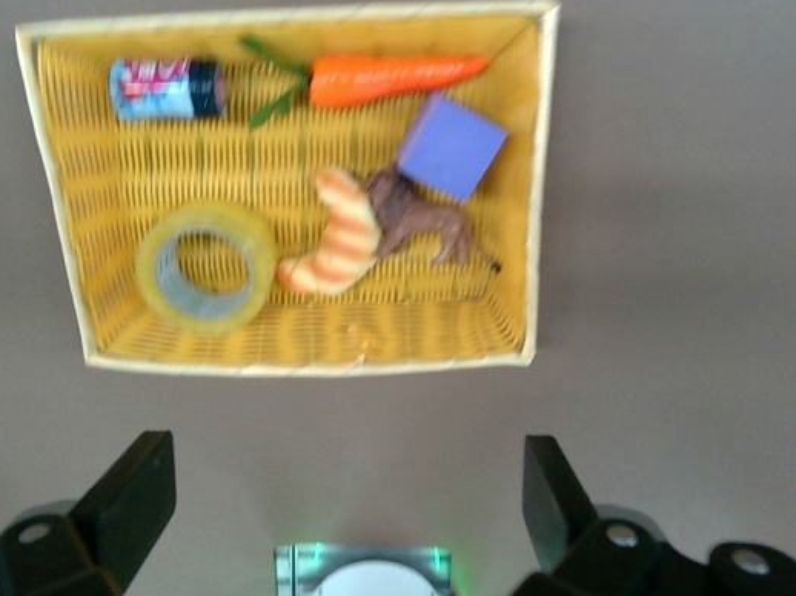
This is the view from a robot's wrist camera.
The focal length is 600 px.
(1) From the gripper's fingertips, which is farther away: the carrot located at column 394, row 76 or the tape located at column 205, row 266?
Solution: tape
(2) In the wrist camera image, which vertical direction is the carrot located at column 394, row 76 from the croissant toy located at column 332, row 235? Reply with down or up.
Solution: up
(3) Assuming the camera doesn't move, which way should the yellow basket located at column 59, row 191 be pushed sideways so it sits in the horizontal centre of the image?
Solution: right
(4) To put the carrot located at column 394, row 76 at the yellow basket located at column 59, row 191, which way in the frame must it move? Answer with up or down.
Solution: down
